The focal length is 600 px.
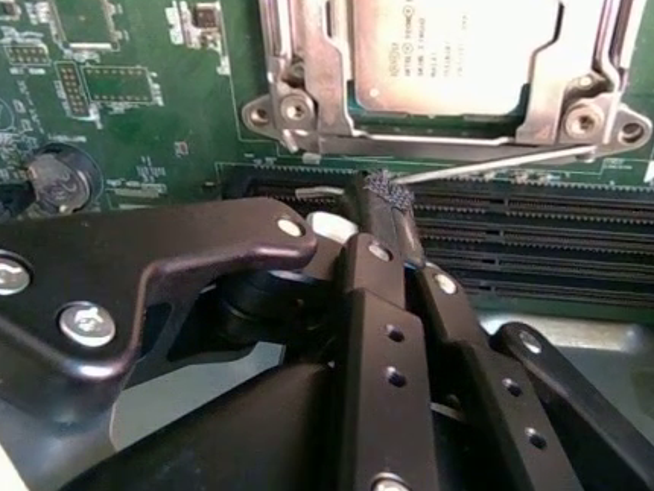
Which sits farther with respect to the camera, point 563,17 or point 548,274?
point 548,274

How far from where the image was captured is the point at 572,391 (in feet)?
0.35

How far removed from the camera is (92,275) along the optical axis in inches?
3.16

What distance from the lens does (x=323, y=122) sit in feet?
0.50

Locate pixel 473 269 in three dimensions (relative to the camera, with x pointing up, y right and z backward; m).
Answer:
(-0.007, 0.043, -0.177)

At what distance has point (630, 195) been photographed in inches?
6.09

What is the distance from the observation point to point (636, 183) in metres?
0.15

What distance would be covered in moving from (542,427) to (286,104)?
0.10m

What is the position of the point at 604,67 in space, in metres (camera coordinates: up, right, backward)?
(0.040, 0.062, -0.133)

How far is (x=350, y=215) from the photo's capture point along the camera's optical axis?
0.14 metres

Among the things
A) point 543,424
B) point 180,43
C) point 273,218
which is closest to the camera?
point 543,424

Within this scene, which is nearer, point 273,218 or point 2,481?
point 2,481

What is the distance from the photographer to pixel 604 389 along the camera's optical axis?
17.0 cm

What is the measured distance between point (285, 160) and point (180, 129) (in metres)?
0.03

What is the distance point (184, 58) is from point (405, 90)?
2.33 inches

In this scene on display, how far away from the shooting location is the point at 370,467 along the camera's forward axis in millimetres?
66

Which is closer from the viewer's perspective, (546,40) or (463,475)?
(463,475)

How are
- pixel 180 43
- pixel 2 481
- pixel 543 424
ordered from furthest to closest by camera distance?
1. pixel 180 43
2. pixel 543 424
3. pixel 2 481

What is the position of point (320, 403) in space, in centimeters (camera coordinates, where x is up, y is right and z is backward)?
(-2.2, -0.1, -8.4)

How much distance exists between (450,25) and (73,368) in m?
0.10

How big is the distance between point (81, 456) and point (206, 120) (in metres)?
0.12

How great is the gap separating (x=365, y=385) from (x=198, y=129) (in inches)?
4.42

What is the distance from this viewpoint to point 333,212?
170mm
